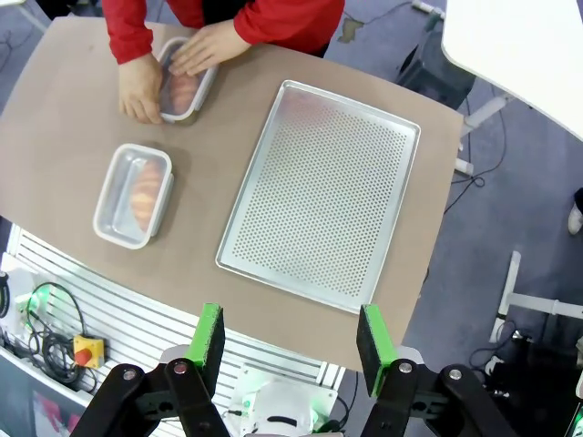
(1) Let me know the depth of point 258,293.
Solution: 62.0cm
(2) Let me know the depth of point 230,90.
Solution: 65.4cm
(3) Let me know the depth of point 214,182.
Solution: 63.7cm
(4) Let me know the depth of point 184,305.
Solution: 61.7cm
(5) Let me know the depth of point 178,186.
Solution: 63.6cm
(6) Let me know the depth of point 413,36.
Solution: 163.2cm
